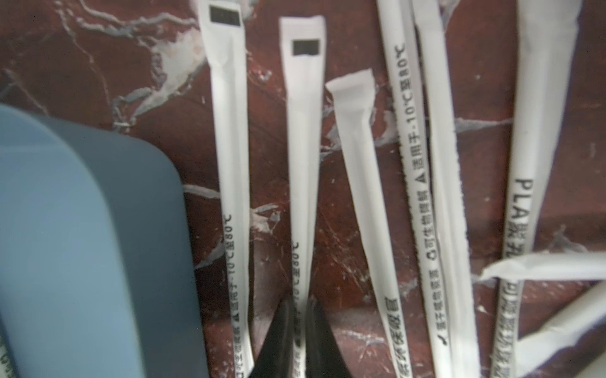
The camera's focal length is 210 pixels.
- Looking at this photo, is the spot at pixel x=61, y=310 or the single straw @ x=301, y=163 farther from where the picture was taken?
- the spot at pixel x=61, y=310
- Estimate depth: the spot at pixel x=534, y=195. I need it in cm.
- 8.2cm
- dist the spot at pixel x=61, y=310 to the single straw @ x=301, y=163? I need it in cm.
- 13.9cm
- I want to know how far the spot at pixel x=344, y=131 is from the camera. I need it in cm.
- 8.3cm
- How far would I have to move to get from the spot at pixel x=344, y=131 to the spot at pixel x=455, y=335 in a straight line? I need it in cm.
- 9.7cm
